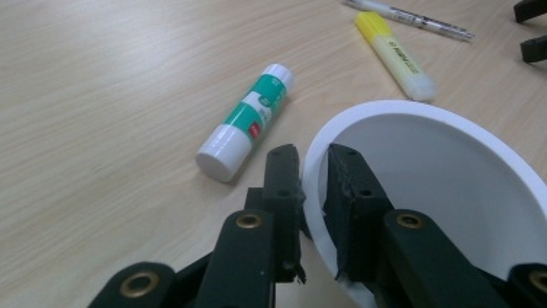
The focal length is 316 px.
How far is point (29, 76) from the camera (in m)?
0.232
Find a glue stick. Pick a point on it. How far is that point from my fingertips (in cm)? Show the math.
Where the fingertips would meet: pixel (308, 172), depth ≈ 11.4 cm
Glue stick: pixel (244, 121), depth ≈ 20.1 cm
Ahead = object depth − fingertip depth = 20.1 − 11.4 = 8.7 cm
Right of the fingertips ≈ -3.3 cm
Down from the fingertips ≈ -2.7 cm
Distance = √(ahead² + right² + down²) = √(8.7² + (-3.3)² + (-2.7)²) = 9.7 cm
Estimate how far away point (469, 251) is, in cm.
12.9
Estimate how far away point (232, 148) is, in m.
0.189
